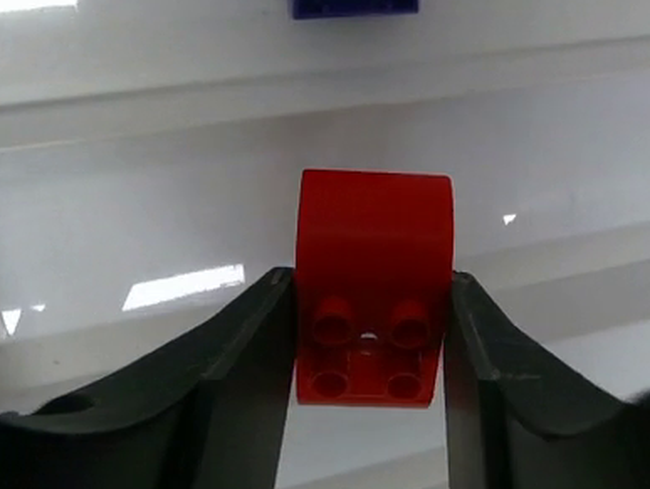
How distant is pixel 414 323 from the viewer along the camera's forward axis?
0.14 metres

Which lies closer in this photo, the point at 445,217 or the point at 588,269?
the point at 445,217

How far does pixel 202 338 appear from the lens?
10.4 cm

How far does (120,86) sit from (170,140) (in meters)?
0.02

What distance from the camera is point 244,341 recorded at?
10.2 centimetres

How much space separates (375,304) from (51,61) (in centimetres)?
9.7

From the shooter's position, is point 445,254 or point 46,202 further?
point 46,202

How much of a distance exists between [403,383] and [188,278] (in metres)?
0.07

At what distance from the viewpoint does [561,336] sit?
21.0 cm

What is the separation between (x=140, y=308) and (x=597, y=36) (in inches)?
6.13

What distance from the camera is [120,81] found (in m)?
0.17

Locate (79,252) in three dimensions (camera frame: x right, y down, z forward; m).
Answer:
(-0.065, 0.002, 0.184)

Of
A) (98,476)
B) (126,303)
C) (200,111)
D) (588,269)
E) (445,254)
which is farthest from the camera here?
(588,269)

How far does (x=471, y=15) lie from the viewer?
176 millimetres

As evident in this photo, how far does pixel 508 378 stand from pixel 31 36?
0.443 feet

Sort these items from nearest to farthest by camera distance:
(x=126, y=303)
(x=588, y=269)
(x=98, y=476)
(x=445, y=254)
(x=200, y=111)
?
(x=98, y=476) < (x=445, y=254) < (x=200, y=111) < (x=126, y=303) < (x=588, y=269)

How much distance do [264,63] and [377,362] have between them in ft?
0.27

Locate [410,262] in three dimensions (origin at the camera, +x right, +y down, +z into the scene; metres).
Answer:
(0.018, 0.004, 0.133)

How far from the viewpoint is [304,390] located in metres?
0.15

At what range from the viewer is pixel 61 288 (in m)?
0.19

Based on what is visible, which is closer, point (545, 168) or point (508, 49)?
point (508, 49)

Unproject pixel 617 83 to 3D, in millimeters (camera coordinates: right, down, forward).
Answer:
(91, -50, 195)

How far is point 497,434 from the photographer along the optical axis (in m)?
0.07
